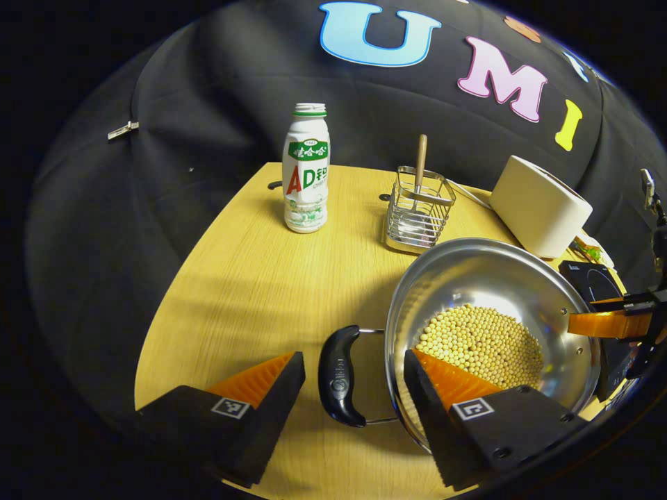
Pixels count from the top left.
Question: Guess how far the point at column 313, row 390 is from the lens. In mm, please.
Answer: Approx. 157 millimeters

Question: Guess how far the point at column 274, row 194 is from the lens. In mm, please.
Answer: Approx. 400 millimeters

Question: Guess how far the point at column 196, row 182 is from the lens. In mm, please.
Answer: Approx. 537 millimeters

